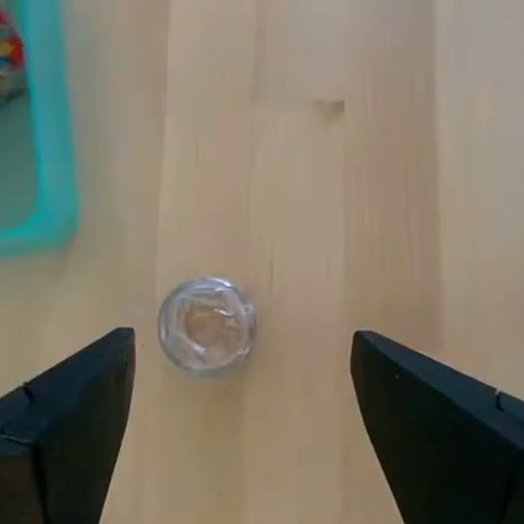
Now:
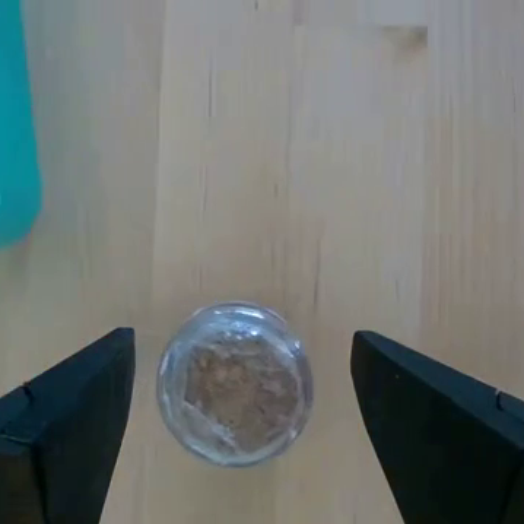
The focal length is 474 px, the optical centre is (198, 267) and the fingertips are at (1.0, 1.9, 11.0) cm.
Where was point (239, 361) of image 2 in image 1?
[210, 307]
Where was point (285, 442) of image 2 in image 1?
[238, 357]
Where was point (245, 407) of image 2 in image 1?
[214, 334]
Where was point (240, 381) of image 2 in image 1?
[210, 319]
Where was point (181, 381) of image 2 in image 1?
[173, 320]
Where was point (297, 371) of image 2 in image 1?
[246, 318]
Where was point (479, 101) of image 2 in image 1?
[379, 150]
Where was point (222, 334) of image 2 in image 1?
[199, 291]
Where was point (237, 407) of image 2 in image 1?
[208, 334]
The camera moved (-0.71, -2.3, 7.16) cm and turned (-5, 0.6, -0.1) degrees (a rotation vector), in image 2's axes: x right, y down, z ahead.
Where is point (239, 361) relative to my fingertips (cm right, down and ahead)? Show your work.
In image 1: (210, 307)
Lens distortion: small
With the camera's turn undone = (210, 307) rotated by (5, -0.6, 0.1) degrees = (205, 266)
Shift in y = 266 − 361 = -95 px
Pixels from centre = 266 − 267 = -1 px
Depth = (focal length × move down − pixels from centre × move ahead) ÷ shift = (474 × (-2.3) − (-1) × 7.16) ÷ (-95) = (-1090.2 − (-7.16)) ÷ (-95) = -1083.04 ÷ (-95) = 11.4 cm
Right of the camera = (x − centre x) × depth ÷ focal length = (239 − 198) × 11.4 ÷ 474 = 1.0 cm
Down from the camera = (y − centre y) × depth ÷ focal length = (361 − 267) × 11.4 ÷ 474 = 2.3 cm
Offset = (right, down, depth) − fingertips = (1.0, 2.3, 11.4) − (1.0, 1.9, 11.0) = (0.0, 0.4, 0.4) cm
Between the fingers? yes
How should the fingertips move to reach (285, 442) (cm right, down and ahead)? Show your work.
In image 1: (238, 357)
Lens distortion: small
With the camera's turn undone = (238, 357) rotated by (5, -0.6, 0.1) degrees = (232, 315)
Shift in y = 315 − 442 = -127 px
Pixels from centre = 315 − 267 = 48 px
Depth = (focal length × move down − pixels from centre × move ahead) ÷ shift = (474 × (-2.3) − 48 × 7.16) ÷ (-127) = (-1090.2 − 343.68) ÷ (-127) = -1433.88 ÷ (-127) = 11.3 cm
Right of the camera = (x − centre x) × depth ÷ focal length = (285 − 198) × 11.3 ÷ 474 = 2.1 cm
Down from the camera = (y − centre y) × depth ÷ focal length = (442 − 267) × 11.3 ÷ 474 = 4.2 cm
Offset = (right, down, depth) − fingertips = (2.1, 4.2, 11.3) − (1.0, 1.9, 11.0) = (1.1, 2.3, 0.3) cm
Between the fingers? no
